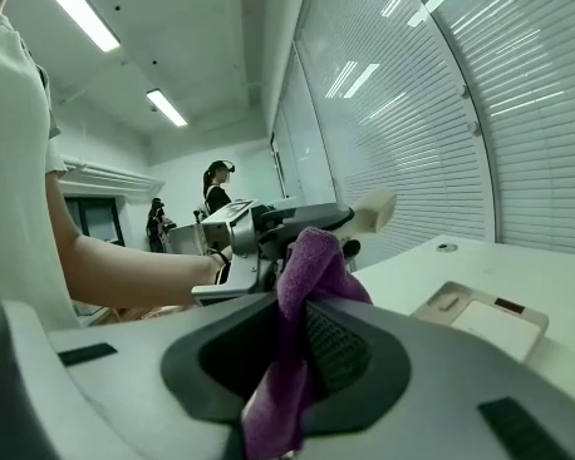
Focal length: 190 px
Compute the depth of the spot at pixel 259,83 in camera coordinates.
117.9 in or so.
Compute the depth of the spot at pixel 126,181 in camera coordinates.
111.9 in or so.
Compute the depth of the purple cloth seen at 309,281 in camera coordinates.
3.9 in or so.
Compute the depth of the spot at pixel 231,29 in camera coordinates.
63.6 in or so.
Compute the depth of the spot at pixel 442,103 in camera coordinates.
15.6 in or so.
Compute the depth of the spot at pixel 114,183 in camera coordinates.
106.3 in or so.
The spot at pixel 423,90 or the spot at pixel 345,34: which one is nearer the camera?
The closer one is the spot at pixel 423,90.
